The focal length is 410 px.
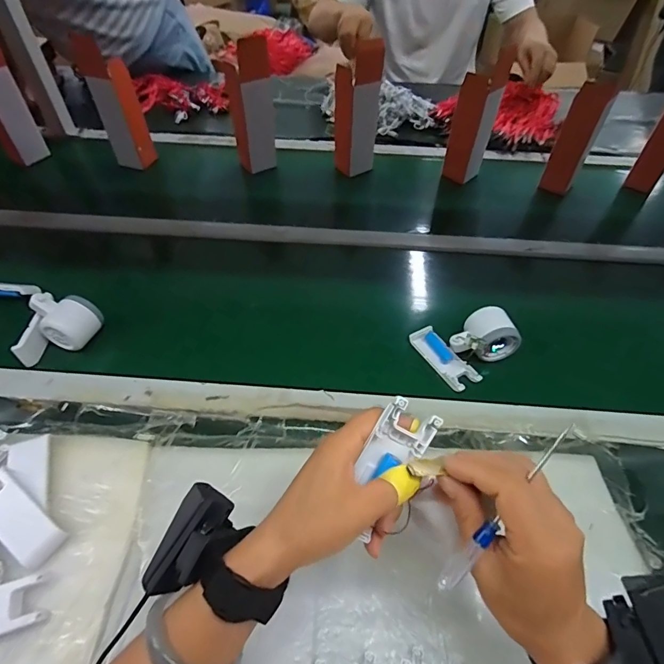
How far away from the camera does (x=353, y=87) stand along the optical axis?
0.753 metres

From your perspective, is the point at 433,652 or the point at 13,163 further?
the point at 13,163

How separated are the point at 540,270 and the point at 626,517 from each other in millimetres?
468

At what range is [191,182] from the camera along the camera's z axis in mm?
1005

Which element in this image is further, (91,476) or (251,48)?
(251,48)

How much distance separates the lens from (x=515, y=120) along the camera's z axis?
3.308ft

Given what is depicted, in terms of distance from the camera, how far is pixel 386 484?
0.854 ft

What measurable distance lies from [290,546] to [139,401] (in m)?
0.329

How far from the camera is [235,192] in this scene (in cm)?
100.9

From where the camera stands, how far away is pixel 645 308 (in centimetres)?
69.7

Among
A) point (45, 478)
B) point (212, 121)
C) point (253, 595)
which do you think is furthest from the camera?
point (212, 121)

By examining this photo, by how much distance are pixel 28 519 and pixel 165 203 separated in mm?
794

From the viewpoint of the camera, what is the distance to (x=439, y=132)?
1.018 metres

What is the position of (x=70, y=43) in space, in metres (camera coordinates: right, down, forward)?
(-0.747, -0.825, 1.184)

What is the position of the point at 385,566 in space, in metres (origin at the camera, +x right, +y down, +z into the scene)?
(0.049, 0.219, 0.386)

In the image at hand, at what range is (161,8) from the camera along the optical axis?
111.7 cm

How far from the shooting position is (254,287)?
0.814 m

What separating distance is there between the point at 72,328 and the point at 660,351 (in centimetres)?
81.9

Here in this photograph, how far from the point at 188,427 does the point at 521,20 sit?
1.417 metres

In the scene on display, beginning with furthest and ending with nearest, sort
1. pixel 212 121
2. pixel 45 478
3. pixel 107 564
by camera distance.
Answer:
pixel 212 121, pixel 45 478, pixel 107 564

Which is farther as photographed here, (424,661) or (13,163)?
(13,163)

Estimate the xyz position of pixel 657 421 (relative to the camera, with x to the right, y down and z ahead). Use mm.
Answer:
(388, 107, 493)

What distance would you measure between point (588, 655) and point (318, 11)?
1381mm
